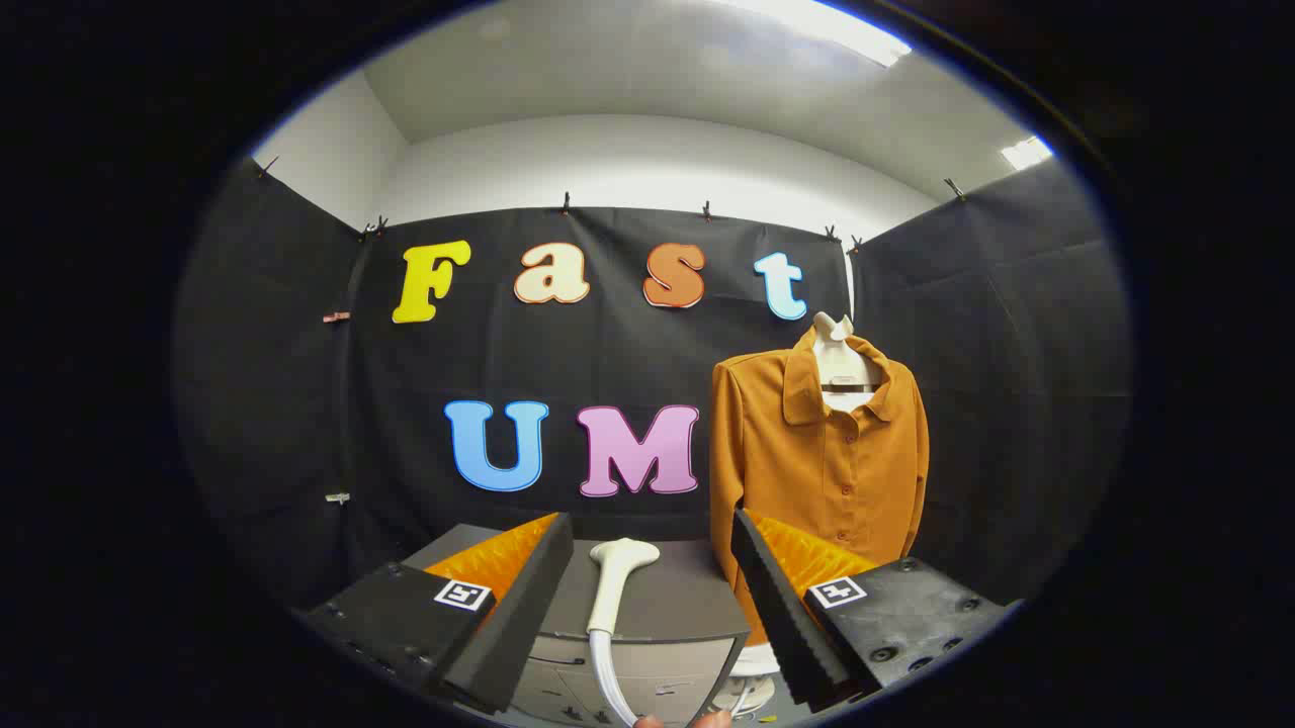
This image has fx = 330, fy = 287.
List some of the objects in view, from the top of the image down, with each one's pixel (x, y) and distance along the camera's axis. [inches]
yellow letter F: [429, 268], 33.3 in
white garment hanger: [848, 379], 18.7 in
blue letter U: [467, 419], 33.5 in
purple letter M: [667, 443], 37.5 in
orange shirt: [856, 480], 17.1 in
white garment steamer: [617, 559], 18.3 in

